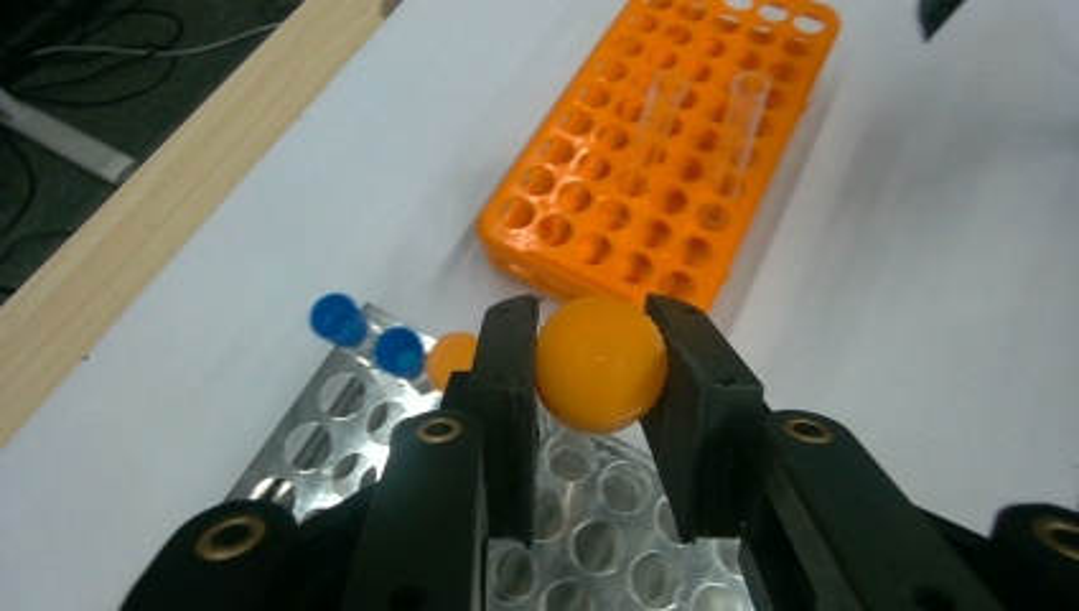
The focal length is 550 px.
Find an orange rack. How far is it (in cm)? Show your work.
Pixel: (637, 164)
Endpoints: (564, 93), (767, 186)
Span in the image = sqrt((767 - 564)^2 + (186 - 93)^2) = 223 px
True span ≈ 12.4 cm
Depth = focal length * true span / span in the image = 550 * 12.4 / 223 = 30.6 cm
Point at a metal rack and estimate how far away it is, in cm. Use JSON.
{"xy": [599, 528], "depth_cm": 20.3}
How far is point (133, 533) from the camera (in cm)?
27.9
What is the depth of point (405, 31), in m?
0.412
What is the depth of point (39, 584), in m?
0.272
